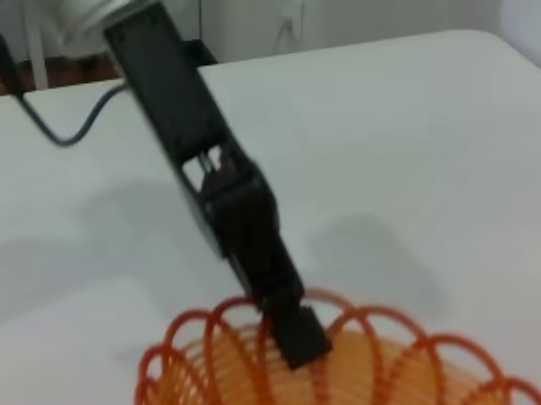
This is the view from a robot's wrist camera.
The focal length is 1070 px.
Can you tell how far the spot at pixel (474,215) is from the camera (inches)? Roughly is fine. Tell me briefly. I'd say 26 inches.
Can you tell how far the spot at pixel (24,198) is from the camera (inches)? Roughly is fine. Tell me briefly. I'd say 26 inches.
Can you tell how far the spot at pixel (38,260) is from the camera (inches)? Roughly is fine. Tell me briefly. I'd say 24 inches.
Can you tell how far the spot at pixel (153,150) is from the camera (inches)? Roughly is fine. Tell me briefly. I'd say 28 inches.
